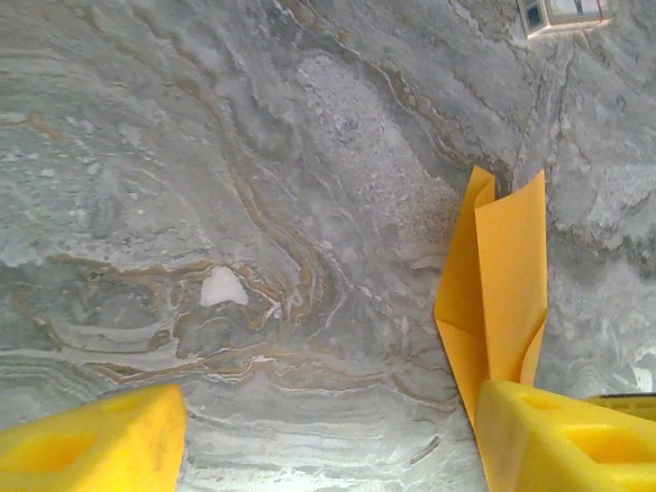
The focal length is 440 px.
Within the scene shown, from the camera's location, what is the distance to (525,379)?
0.283 metres

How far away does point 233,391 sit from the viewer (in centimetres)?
19.7

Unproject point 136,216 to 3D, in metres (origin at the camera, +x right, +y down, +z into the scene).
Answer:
(-0.079, -0.012, 0.181)

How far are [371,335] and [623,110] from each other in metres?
0.319

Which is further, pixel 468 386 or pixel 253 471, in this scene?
pixel 468 386

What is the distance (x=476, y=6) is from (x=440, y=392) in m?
0.251

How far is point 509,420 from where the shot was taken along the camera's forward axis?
0.077 metres

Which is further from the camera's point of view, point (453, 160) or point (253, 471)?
point (453, 160)

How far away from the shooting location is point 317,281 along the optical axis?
221mm

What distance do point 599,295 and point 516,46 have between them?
0.199 meters

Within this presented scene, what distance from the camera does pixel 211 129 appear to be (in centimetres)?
19.9

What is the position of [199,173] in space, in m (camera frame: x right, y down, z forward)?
(-0.057, -0.032, 0.195)

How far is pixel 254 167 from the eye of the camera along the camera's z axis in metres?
0.208

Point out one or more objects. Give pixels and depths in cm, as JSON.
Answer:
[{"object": "paper", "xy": [502, 274], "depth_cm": 24.4}]

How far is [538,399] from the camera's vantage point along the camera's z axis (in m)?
0.080

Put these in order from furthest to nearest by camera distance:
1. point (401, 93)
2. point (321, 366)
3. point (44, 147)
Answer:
point (401, 93)
point (321, 366)
point (44, 147)

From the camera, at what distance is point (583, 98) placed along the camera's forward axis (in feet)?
1.145

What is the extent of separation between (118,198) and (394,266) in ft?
0.470
